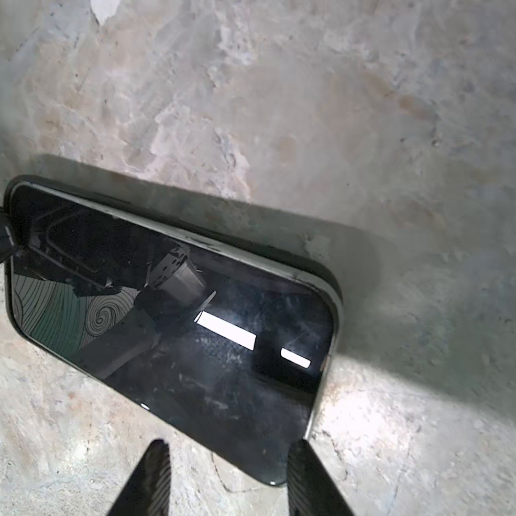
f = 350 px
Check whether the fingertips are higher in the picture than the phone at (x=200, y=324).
no

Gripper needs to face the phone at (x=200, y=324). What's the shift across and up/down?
0.8cm left and 1.0cm up

